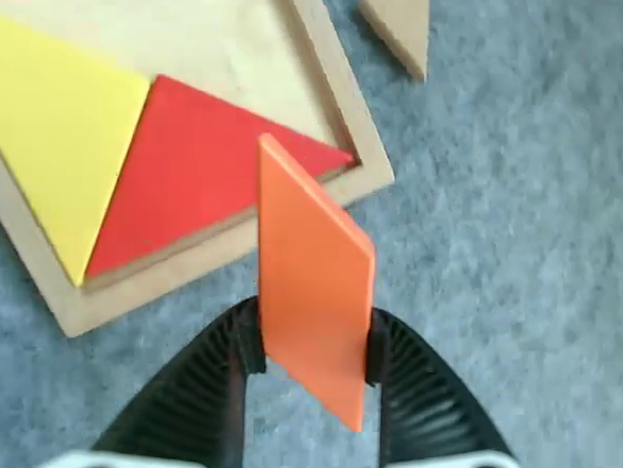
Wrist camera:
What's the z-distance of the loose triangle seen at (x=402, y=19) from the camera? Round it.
0.16 m.

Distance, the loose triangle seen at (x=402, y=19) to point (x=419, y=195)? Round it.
0.06 m.

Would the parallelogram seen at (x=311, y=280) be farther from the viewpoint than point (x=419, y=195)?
No.

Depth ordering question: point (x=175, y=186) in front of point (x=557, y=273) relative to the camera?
Yes.

